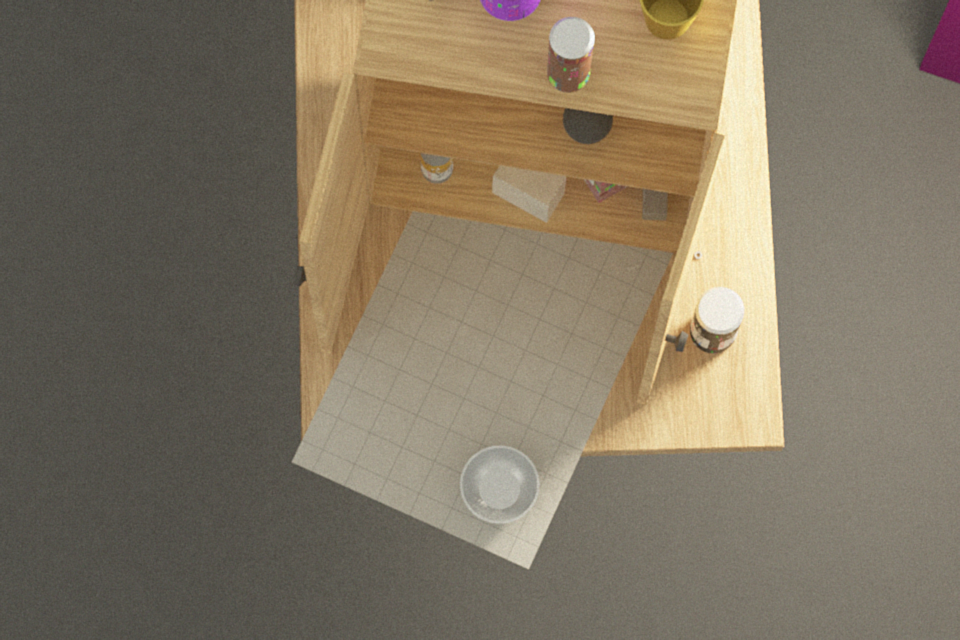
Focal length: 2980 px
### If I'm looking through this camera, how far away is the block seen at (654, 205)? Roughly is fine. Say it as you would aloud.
four hundred twenty centimetres

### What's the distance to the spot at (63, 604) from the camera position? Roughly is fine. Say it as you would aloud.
four hundred ninety centimetres

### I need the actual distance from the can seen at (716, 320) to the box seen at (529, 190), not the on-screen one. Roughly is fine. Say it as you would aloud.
thirty-two centimetres

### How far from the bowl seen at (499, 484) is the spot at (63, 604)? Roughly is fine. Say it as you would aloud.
one hundred eight centimetres

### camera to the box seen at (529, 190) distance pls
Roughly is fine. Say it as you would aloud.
four hundred fifteen centimetres

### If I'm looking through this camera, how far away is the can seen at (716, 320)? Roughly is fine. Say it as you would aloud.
four hundred seven centimetres

